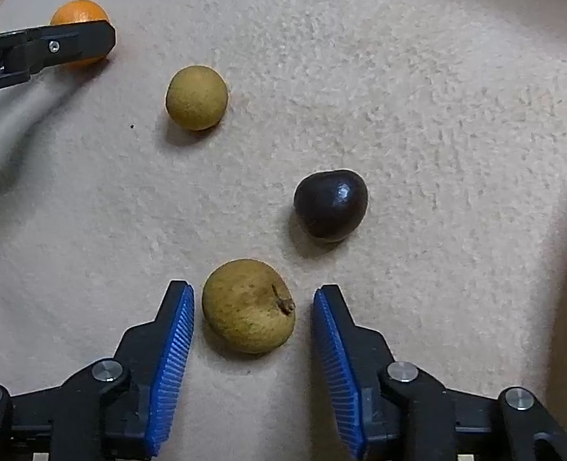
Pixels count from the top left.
What distance is pixel (42, 305) from the camera at?
A) 27 cm
B) 8 cm
C) 15 cm
C
What distance is pixel (467, 42) from the camera at?
A) 8 cm
B) 14 cm
B
What distance is pixel (564, 237) from the camera at?
A) 8 cm
B) 24 cm
C) 17 cm
D) 12 cm
D
